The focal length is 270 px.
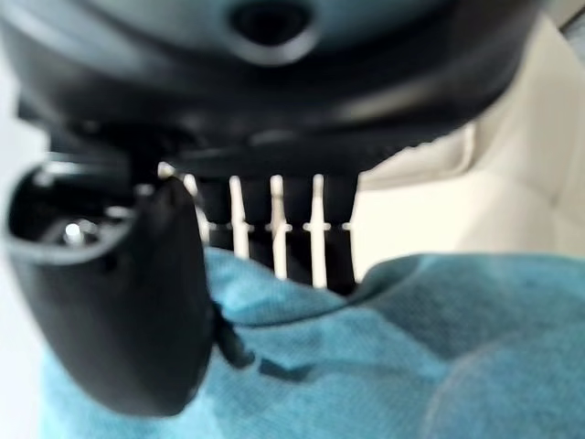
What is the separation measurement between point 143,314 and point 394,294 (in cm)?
7.9

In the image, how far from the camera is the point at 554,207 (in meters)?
0.331

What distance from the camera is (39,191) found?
64mm

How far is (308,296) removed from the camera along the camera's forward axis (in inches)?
3.84

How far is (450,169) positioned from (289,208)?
0.288 m

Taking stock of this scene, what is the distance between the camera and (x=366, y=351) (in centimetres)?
9.1

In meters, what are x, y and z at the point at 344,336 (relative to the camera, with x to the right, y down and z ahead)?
(0.017, 0.036, 0.092)

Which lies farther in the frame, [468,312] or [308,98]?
[468,312]

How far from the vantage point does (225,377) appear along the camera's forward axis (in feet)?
0.296

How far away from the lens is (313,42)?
0.150ft

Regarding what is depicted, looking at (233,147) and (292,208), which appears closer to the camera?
(233,147)

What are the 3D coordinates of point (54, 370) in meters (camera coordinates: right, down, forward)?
(-0.083, 0.050, 0.096)

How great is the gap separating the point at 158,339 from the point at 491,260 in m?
0.116

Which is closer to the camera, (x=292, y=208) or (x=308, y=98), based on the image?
(x=308, y=98)

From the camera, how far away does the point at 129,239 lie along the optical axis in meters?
0.062

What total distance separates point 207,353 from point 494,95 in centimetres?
10.8

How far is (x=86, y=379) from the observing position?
0.075m

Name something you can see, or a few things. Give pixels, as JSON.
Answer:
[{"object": "blue cushion", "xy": [366, 365]}]
